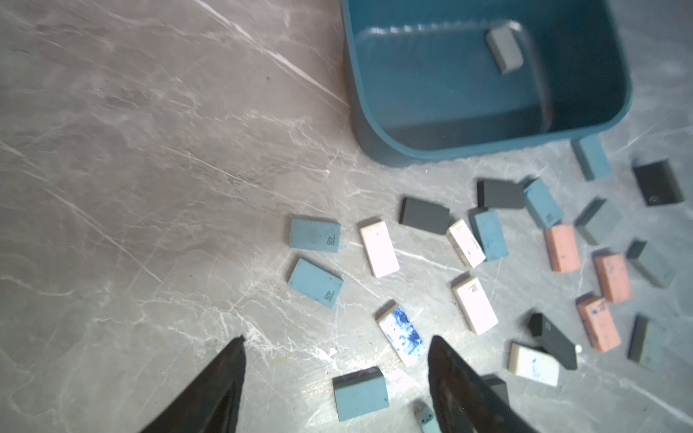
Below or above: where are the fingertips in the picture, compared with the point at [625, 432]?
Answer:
Above
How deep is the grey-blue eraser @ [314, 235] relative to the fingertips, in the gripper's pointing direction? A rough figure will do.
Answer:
Approximately 0.12 meters
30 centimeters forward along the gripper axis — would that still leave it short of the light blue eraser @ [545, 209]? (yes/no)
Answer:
No
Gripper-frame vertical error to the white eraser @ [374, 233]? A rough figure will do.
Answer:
Down by 0.03 meters
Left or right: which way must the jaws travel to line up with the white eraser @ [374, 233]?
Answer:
Right
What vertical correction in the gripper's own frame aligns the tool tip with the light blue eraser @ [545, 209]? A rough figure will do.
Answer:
Down by 0.02 meters
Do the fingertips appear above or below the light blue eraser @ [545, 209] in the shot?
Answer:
Below
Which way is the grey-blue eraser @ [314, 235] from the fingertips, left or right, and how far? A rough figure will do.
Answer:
Left by 0.02 meters
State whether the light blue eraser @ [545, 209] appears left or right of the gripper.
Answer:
Right
